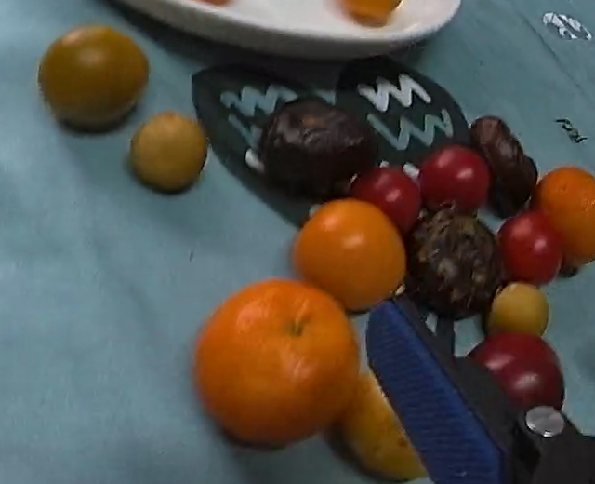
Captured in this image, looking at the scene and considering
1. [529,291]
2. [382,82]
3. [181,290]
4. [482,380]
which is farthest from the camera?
[382,82]

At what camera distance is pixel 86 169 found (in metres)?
0.193

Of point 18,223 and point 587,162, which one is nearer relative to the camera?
point 18,223

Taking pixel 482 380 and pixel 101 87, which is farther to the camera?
pixel 101 87

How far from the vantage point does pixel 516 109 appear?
0.312 metres

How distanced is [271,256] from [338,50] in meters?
0.102

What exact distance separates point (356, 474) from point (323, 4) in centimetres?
23.9

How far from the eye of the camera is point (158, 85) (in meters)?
0.226

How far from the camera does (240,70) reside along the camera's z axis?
0.249m

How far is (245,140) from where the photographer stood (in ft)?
0.735

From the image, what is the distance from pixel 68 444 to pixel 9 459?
0.017 metres

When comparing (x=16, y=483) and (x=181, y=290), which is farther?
(x=181, y=290)

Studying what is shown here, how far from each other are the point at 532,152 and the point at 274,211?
0.535 ft

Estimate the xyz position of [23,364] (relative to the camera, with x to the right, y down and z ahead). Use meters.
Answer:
(-0.075, 0.038, 0.148)

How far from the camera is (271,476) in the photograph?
6.22 inches

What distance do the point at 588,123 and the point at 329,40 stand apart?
0.207 m

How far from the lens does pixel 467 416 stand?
0.288 feet

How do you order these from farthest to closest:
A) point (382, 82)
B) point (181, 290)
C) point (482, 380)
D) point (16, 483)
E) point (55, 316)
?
point (382, 82) > point (181, 290) > point (55, 316) > point (16, 483) > point (482, 380)

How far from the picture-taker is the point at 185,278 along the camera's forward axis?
0.603ft

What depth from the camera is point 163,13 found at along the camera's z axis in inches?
8.78

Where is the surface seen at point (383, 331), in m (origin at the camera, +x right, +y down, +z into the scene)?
(0.019, 0.019, 0.120)

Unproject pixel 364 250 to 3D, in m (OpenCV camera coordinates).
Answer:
(0.022, 0.003, 0.182)

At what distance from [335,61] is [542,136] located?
0.131m
